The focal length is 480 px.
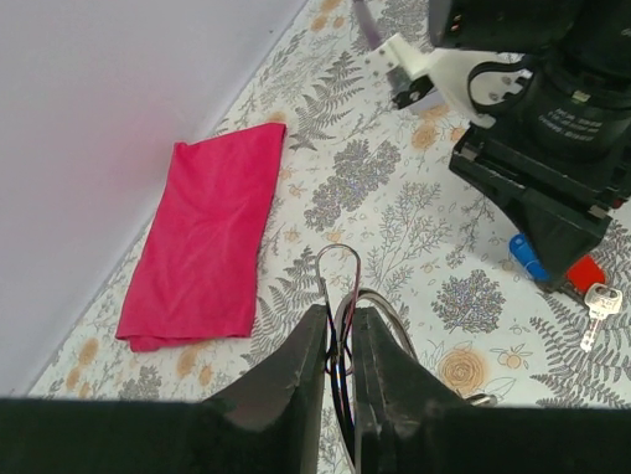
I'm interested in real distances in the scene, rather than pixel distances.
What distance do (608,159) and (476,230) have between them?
17.3 centimetres

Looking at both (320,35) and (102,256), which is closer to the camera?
(320,35)

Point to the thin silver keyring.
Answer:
(344, 277)

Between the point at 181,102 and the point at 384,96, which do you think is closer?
the point at 384,96

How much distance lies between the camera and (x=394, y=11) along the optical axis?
0.629 m

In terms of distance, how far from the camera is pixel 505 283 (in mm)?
392

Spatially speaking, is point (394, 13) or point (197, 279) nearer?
point (197, 279)

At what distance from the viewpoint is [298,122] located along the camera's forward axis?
642 mm

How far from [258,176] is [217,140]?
0.392 ft

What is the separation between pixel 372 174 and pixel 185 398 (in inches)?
12.91

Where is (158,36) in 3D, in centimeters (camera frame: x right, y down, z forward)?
(-21.3, -27.2, 67.9)

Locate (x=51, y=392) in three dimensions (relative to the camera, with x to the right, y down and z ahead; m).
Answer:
(-0.371, 0.220, 0.691)

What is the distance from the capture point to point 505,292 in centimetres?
38.9

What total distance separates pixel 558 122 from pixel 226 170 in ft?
1.547

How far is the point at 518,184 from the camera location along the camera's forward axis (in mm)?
281

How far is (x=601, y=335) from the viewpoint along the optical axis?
334 millimetres

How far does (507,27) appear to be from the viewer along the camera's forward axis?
202 millimetres

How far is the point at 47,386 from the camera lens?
705 millimetres
